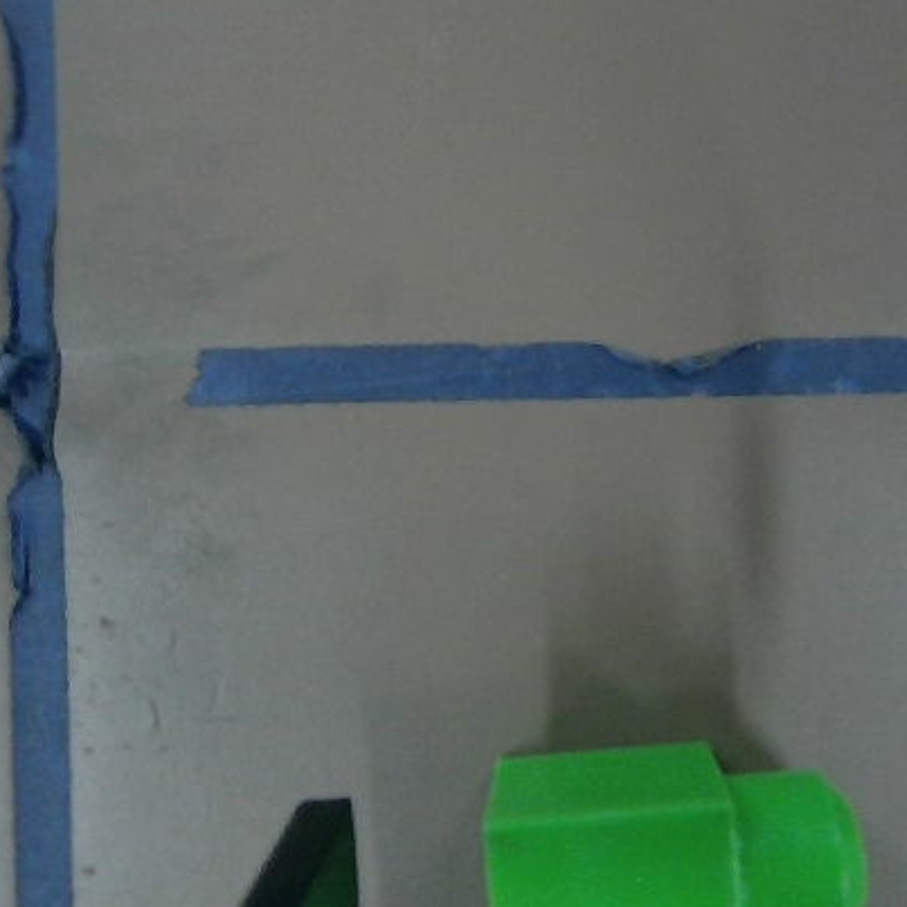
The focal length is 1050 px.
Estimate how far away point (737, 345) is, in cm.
18.6
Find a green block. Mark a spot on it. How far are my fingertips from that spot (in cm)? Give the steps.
Where the fingertips would meet: at (664, 820), depth ≈ 16.0 cm
Green block: at (640, 865), depth ≈ 15.4 cm
Forward = object depth − fingertip depth = 15.4 − 16.0 = -0.6 cm
Right of the fingertips ≈ -0.4 cm
Down from the fingertips ≈ 0.5 cm
Straight-line distance = √(forward² + right² + down²) = √((-0.6)² + (-0.4)² + 0.5²) = 0.9 cm
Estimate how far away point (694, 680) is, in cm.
18.7
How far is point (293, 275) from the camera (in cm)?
18.6
